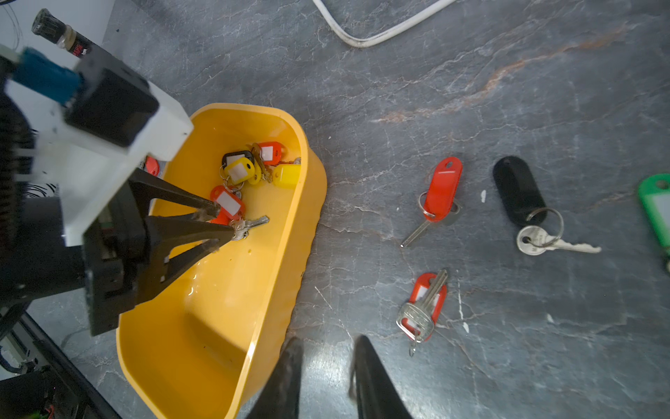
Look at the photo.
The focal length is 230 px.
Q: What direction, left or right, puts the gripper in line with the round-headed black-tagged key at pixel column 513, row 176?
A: I'd say right.
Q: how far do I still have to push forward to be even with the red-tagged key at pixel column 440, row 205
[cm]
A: About 9.3cm along the axis.
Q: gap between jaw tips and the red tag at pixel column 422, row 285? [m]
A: That's about 0.111m.
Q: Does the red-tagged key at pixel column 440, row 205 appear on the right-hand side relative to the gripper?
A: yes
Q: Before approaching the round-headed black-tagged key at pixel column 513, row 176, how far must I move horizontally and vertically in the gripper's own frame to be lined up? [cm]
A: It's 13.0cm to the right and 3.2cm up in the gripper's frame.
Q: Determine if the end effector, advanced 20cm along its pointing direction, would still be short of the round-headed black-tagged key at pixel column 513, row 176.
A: no
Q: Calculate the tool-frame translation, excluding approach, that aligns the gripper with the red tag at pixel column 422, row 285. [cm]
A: Aligning the claw with the red tag at pixel column 422, row 285 in the tool frame takes 7.1cm to the right and 4.2cm down.
